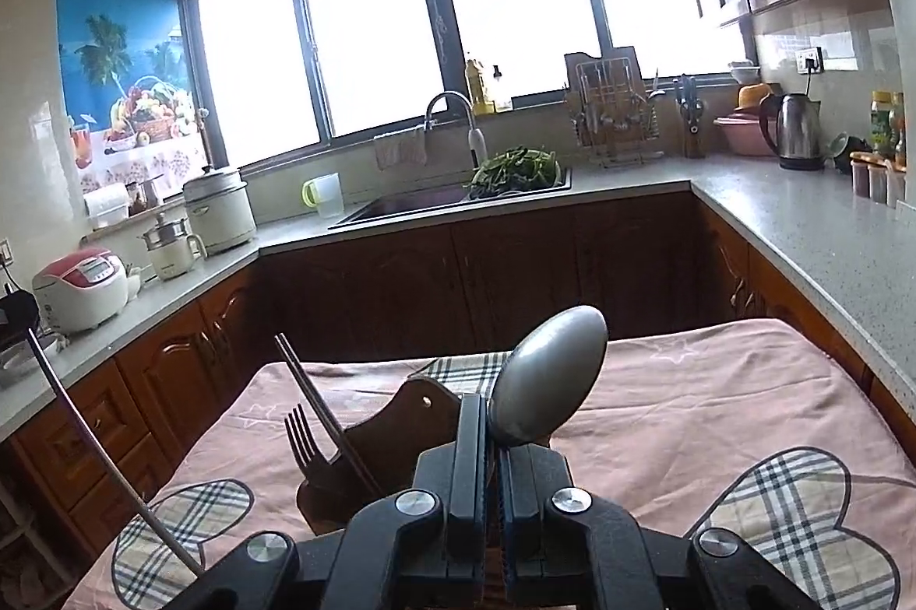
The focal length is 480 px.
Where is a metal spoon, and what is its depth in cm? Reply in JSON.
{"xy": [552, 376], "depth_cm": 9.6}
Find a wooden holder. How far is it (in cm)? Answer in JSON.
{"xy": [396, 435], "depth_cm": 29.5}
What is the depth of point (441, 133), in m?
1.85
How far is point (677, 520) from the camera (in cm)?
33.5
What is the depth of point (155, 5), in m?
1.71
